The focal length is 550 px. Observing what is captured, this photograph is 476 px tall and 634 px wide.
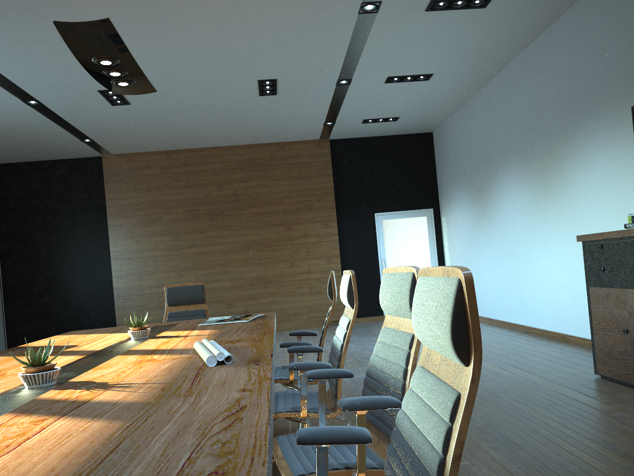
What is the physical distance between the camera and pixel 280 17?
219 inches

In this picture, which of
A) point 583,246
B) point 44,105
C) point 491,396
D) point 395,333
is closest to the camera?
point 395,333

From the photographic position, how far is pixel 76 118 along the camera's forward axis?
818 centimetres

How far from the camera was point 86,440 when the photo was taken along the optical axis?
126 centimetres

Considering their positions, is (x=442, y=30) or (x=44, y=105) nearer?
(x=442, y=30)

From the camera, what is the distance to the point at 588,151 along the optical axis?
582cm

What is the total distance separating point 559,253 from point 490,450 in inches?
161

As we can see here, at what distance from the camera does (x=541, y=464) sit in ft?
9.59

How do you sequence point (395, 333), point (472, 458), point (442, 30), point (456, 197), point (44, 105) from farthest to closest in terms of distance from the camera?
1. point (456, 197)
2. point (44, 105)
3. point (442, 30)
4. point (472, 458)
5. point (395, 333)

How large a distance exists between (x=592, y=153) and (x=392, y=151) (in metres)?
5.63

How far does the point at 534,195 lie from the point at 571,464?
4.88m

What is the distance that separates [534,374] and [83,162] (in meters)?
9.11

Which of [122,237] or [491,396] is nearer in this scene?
[491,396]

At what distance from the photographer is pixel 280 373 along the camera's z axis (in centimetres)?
394

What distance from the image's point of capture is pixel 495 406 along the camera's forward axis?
4.10 meters

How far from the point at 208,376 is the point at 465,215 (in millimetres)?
8392

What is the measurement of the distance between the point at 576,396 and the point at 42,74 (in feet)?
21.4

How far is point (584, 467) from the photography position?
9.29 feet

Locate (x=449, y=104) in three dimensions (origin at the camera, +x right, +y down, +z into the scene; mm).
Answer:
(2241, -2679, 9254)

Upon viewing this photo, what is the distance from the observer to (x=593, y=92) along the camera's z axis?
565cm

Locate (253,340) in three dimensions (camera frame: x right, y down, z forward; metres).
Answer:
(-0.34, 0.41, 2.91)

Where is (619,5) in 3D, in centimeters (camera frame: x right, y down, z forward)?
(283, -240, 513)

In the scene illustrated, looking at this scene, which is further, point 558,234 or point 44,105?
point 44,105
